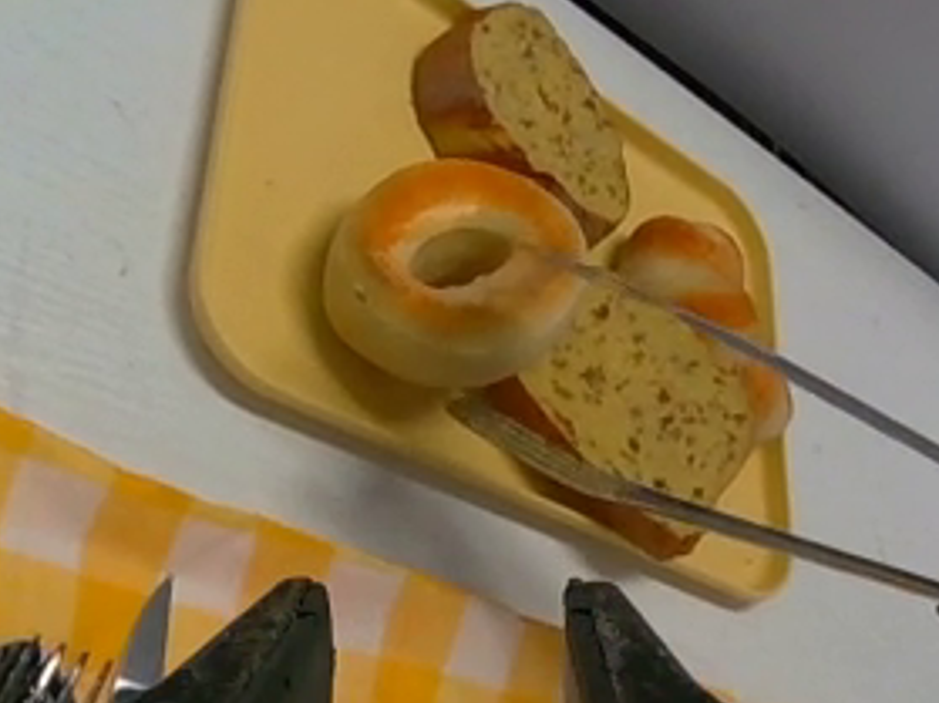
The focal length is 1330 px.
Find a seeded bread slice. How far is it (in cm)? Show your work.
Pixel: (506, 95)
Endpoints: (450, 30), (604, 235)
Apparent size = √((604 − 450)² + (235 − 30)²) = 256 px
Actual size ≈ 10.4 cm
Distance from the camera = focal length × actual size / apparent size = 1330 × 10.4 / 256 = 54.0 cm
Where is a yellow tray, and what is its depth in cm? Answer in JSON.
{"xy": [334, 11], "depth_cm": 51.5}
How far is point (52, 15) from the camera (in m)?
0.421
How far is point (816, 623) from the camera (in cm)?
61.1
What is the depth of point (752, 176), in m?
0.713
